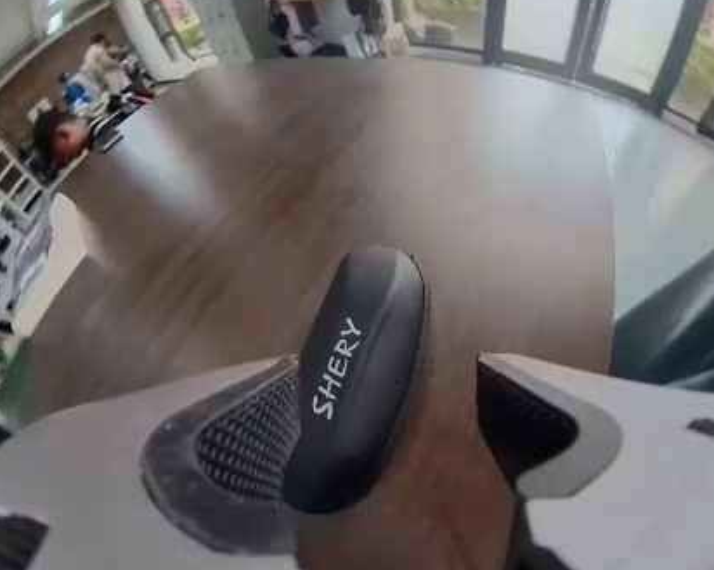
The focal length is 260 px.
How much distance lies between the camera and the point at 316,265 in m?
0.229

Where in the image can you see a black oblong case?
(356, 373)

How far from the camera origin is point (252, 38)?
1961mm

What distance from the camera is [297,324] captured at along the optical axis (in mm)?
209

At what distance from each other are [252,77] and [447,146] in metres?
0.552

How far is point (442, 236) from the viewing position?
21.9 cm

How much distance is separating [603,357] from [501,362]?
137mm

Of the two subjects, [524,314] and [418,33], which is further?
[418,33]

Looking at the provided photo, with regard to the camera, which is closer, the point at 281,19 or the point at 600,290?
the point at 600,290

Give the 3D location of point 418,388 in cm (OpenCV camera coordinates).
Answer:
(4.0, 7.2, 17.5)

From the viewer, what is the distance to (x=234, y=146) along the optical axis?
13.58 inches

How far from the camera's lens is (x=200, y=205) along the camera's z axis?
0.297 meters

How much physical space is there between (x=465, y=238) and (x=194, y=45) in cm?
552.0

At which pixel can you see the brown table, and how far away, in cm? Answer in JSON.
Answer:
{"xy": [314, 163], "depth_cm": 29.0}

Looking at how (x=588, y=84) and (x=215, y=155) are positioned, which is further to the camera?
(x=588, y=84)

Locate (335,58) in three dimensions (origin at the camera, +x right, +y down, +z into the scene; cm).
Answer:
(-6.3, -51.0, 45.9)

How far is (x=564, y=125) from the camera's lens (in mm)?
248

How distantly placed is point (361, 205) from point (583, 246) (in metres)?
0.215

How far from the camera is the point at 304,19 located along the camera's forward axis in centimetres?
166.8
